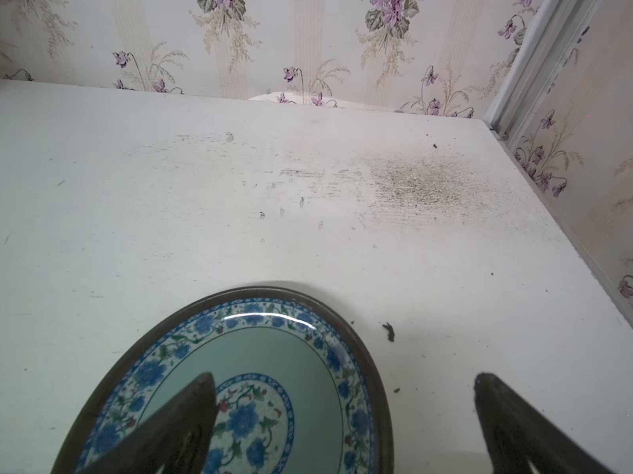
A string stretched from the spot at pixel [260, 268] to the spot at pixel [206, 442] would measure five inches.
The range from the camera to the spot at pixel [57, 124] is thirteen inches.
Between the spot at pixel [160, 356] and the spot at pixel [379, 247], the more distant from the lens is the spot at pixel [379, 247].
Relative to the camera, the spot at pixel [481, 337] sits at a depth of seven inches.
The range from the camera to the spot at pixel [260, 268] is eight inches.
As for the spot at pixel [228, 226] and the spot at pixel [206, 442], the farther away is the spot at pixel [228, 226].
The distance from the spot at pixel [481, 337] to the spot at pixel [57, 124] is eighteen inches.
